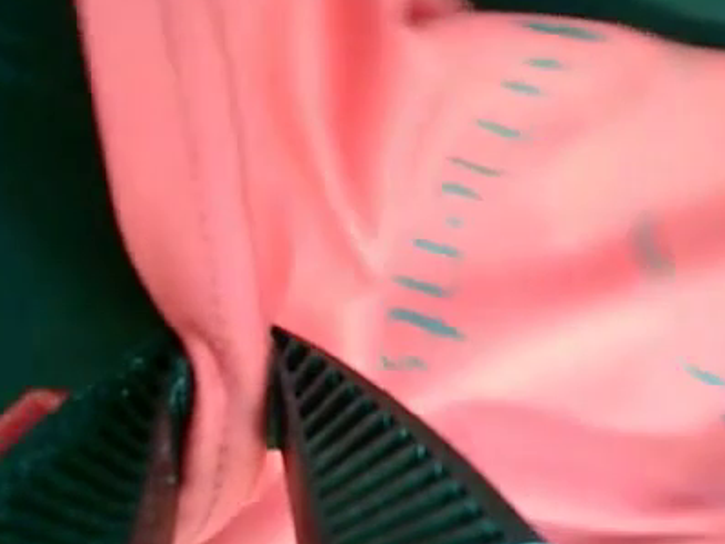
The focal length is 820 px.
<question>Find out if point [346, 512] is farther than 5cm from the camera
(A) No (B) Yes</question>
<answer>B</answer>
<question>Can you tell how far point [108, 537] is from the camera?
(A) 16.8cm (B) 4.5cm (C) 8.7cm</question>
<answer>C</answer>
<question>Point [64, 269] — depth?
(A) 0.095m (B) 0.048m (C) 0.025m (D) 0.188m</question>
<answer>D</answer>
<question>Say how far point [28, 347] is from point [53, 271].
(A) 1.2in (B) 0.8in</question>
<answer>B</answer>
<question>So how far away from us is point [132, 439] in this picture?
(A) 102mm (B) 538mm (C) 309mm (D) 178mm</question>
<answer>A</answer>
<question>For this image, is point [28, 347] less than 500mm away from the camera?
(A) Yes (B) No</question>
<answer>A</answer>
